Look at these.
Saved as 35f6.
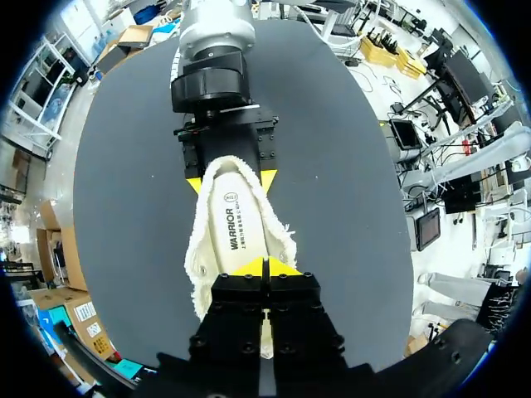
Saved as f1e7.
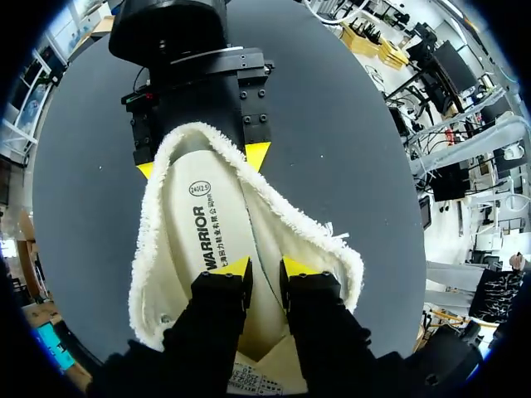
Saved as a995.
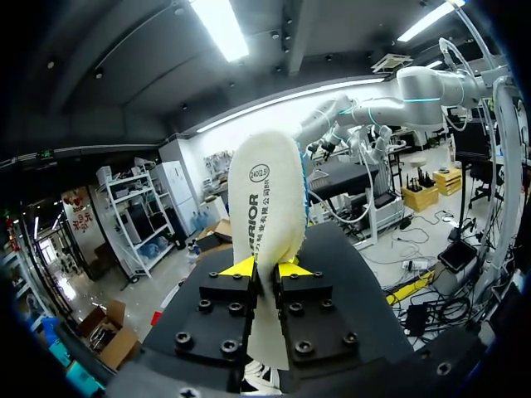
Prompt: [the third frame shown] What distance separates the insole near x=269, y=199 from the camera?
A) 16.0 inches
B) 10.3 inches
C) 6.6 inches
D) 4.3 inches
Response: D)

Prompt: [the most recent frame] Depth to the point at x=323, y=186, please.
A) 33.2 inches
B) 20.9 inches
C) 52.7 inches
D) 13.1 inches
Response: C)

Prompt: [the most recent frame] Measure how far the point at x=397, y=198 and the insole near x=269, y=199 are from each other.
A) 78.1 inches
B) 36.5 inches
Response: A)

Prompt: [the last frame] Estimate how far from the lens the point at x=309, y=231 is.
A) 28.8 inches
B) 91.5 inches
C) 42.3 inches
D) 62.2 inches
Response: A)

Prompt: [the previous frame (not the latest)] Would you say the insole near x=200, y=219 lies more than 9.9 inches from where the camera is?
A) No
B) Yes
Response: A)

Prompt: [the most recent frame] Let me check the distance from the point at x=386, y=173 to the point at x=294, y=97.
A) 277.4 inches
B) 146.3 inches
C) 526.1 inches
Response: B)

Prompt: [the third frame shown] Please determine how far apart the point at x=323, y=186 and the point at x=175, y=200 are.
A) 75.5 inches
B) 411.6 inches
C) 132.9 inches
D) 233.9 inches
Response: C)

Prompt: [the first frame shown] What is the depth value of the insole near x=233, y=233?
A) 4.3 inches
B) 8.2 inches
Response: B)

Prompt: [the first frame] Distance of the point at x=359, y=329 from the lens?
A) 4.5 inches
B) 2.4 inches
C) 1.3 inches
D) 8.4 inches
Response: D)

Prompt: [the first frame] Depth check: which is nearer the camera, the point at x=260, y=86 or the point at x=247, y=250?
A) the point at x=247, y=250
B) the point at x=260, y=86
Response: A)

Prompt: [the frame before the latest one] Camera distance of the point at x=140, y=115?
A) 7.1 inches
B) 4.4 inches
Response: B)

